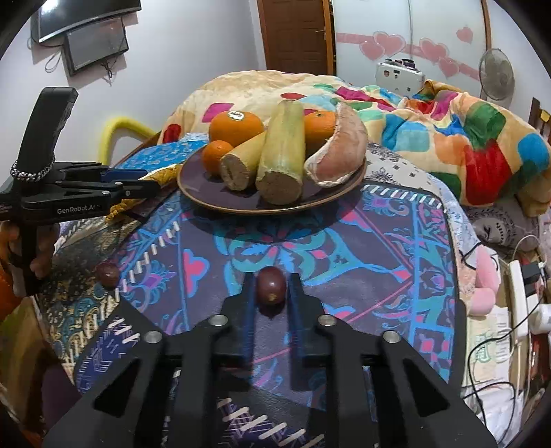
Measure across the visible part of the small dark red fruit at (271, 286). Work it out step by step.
Real size ≈ 2.2 cm
Endpoints: (271, 266), (271, 305)
Apparent size = 305 − 266 = 39 px
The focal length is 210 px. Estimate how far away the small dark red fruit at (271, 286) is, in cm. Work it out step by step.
Distance = focal length × real size ÷ apparent size = 210 × 2.2 ÷ 39 = 11.8 cm
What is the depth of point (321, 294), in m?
0.121
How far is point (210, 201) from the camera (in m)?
0.173
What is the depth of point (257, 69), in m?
2.186
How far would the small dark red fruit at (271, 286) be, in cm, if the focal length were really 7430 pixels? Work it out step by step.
Distance = focal length × real size ÷ apparent size = 7430 × 2.2 ÷ 39 = 419.1 cm
